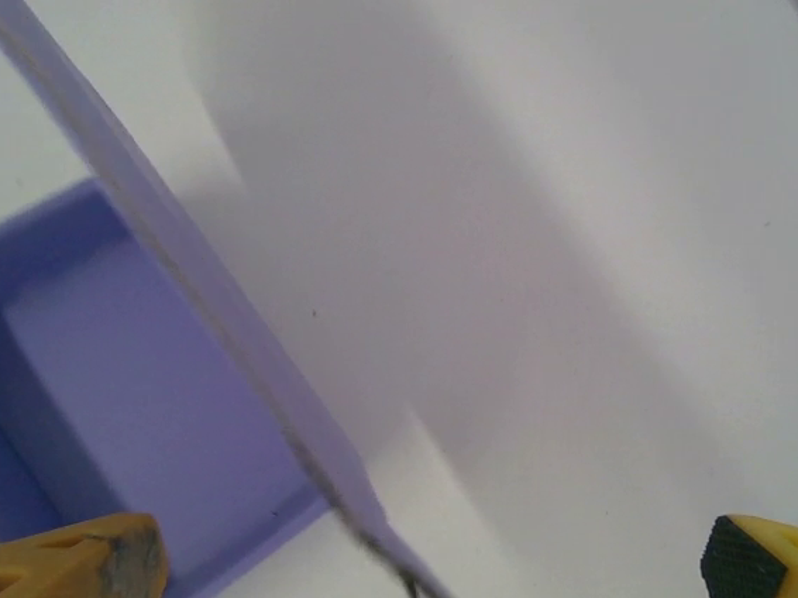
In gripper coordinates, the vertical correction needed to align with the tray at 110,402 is 5.2 cm down.
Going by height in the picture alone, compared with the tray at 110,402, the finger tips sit lower.
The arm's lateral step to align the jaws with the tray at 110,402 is 13.5 cm to the left.
